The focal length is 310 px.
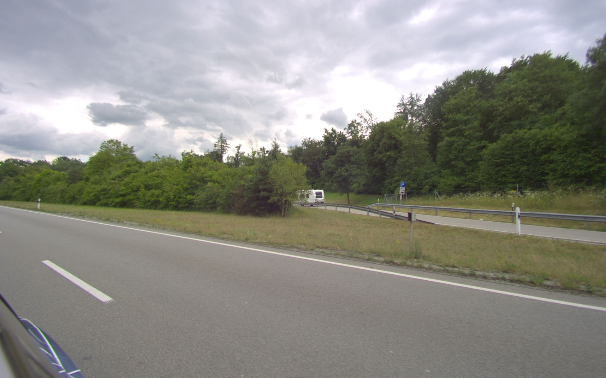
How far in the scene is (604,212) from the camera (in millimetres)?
19134

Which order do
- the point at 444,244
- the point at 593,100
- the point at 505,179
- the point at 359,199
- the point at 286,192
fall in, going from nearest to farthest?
the point at 444,244 < the point at 286,192 < the point at 593,100 < the point at 505,179 < the point at 359,199

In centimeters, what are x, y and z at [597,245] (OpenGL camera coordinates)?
(904, -169, -953)

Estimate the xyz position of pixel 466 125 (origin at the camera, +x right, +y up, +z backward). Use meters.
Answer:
(24.85, 8.98, -46.42)

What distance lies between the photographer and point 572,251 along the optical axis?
9.10 metres

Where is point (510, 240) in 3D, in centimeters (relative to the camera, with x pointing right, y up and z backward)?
(753, -182, -1119)

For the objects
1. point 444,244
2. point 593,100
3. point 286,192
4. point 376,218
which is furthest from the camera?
point 593,100

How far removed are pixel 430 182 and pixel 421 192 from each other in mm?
1952

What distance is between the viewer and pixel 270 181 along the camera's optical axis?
24512 millimetres

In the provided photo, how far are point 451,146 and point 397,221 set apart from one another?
3176 centimetres

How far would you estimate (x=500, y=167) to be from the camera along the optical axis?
109 feet

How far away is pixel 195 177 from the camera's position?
33781mm

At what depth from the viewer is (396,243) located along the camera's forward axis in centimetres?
1097

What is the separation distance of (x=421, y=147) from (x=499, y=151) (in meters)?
17.7

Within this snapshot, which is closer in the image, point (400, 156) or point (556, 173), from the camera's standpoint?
point (556, 173)

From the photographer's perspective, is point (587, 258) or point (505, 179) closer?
point (587, 258)

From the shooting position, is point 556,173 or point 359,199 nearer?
point 556,173

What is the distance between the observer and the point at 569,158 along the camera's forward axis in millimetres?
26315

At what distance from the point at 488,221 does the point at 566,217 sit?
4.16 m

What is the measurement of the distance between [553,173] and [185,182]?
3536cm

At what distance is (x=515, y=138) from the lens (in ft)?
103

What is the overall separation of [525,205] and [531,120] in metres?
17.1

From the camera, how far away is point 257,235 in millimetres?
11791
